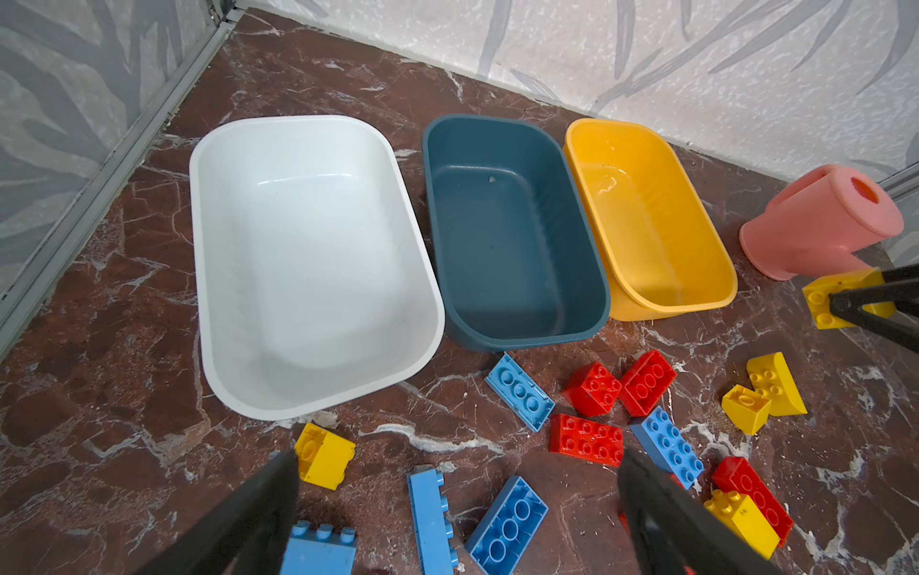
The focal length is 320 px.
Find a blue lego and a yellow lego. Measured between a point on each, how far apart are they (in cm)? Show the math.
Blue lego: at (502, 535), depth ≈ 24.3 cm
Yellow lego: at (323, 452), depth ≈ 23.2 cm
Difference in the image plane ≈ 14.6 cm
Depth difference = 24.3 − 23.2 = 1.1 cm
Total distance = √(difference in the image plane² + depth difference²) = √(14.6² + 1.1²) = 14.6 cm
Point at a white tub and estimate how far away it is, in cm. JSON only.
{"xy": [320, 306], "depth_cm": 29.7}
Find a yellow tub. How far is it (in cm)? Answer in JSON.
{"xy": [668, 264], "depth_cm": 42.1}
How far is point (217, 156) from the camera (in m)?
0.28
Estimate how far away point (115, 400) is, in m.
0.24
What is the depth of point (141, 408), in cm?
23.9
